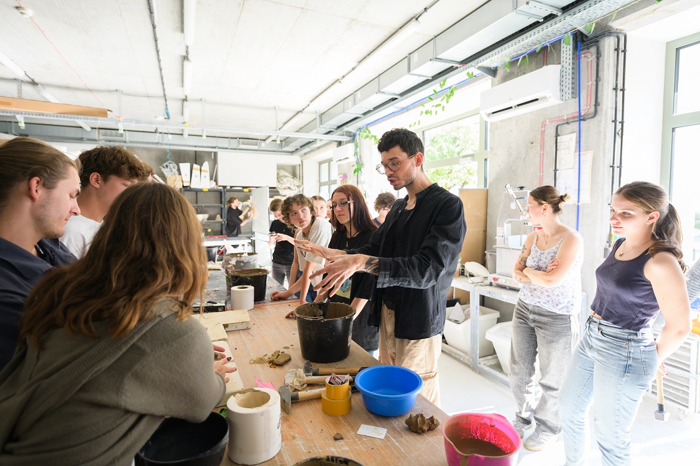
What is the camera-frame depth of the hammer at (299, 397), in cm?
116.2
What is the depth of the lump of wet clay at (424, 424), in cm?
102.7
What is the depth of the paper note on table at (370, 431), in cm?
101.7
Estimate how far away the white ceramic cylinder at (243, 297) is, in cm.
212.1
